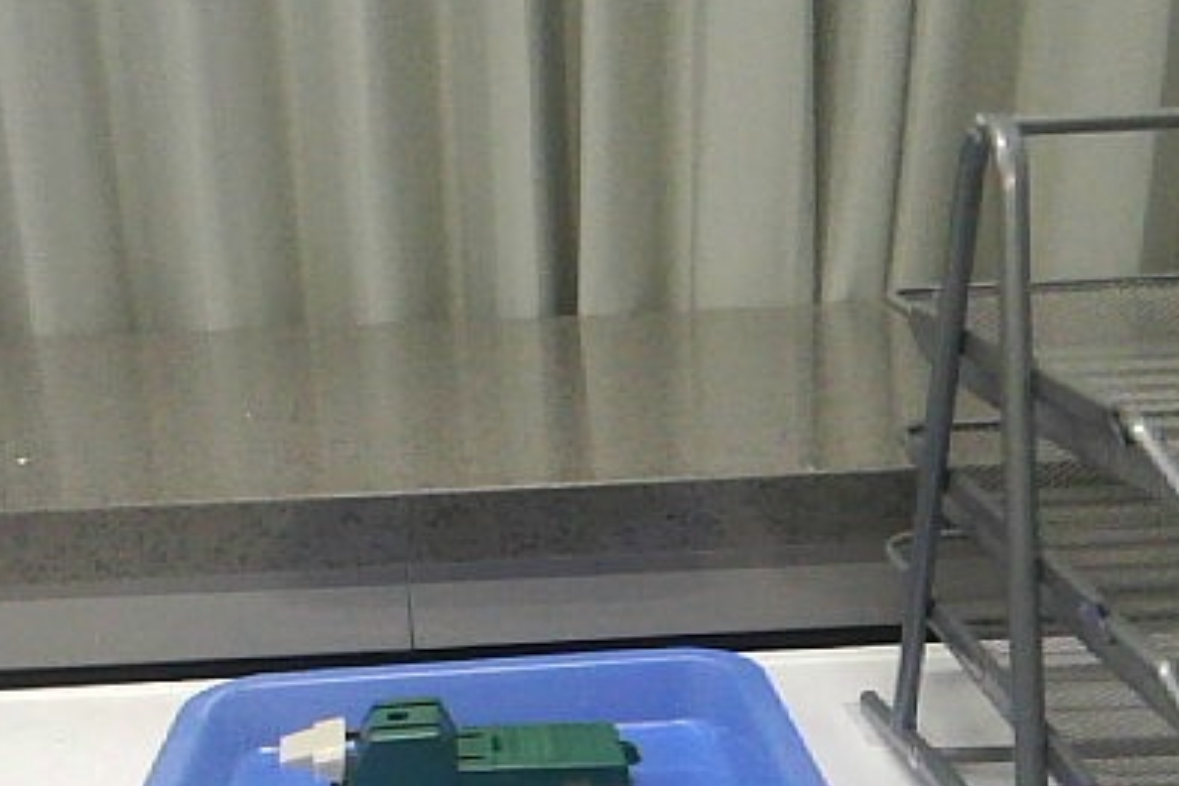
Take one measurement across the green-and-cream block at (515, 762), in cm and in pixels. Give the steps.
Actual span ≈ 12.0 cm
Edges: (332, 778), (635, 753)
Span in the image = √((635 - 332)² + (778 - 753)²) = 304 px
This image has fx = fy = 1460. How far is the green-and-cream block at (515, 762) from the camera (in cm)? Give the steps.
Depth = focal length · actual span / span in the image = 1460 · 12.0 / 304 = 57.6 cm
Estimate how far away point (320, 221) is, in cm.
133.4
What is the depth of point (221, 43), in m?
1.262
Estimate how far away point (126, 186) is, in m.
1.330
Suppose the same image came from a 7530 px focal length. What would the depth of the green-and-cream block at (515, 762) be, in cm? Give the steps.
Depth = focal length · actual span / span in the image = 7530 · 12.0 / 304 = 297.2 cm
